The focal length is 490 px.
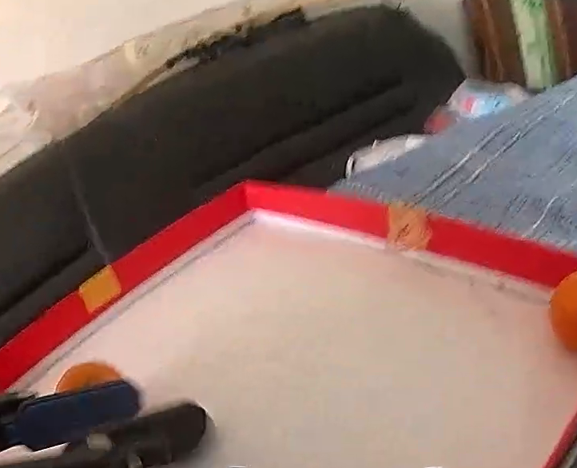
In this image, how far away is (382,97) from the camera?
3.794 feet

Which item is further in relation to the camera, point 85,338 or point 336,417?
point 85,338

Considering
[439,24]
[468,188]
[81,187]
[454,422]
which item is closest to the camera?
[454,422]

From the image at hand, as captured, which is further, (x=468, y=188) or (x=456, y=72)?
(x=456, y=72)

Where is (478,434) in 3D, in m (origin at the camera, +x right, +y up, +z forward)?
(0.064, -0.066, 0.147)

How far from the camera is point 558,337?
168 millimetres

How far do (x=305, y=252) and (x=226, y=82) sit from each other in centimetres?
82.3

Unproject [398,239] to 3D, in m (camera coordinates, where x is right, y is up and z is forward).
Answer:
(0.058, -0.002, 0.256)

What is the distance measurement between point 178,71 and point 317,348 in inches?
40.94

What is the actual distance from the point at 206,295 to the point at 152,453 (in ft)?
0.47

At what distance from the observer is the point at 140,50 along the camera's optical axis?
1.10 m

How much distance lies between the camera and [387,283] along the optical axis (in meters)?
0.24

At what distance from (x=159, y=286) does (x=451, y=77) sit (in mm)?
1162

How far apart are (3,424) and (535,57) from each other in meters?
1.64

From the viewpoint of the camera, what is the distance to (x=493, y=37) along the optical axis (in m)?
1.37

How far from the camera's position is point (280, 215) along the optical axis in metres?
0.33

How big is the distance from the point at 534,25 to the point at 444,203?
1359mm

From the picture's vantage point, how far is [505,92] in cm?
96.4

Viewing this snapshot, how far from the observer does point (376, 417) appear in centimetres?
16.8

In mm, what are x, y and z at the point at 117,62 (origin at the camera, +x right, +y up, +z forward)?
(-406, 425, 1080)

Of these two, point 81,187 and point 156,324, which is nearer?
point 156,324

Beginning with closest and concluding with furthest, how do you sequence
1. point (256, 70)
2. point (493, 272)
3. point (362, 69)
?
1. point (493, 272)
2. point (256, 70)
3. point (362, 69)

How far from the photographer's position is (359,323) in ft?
0.72
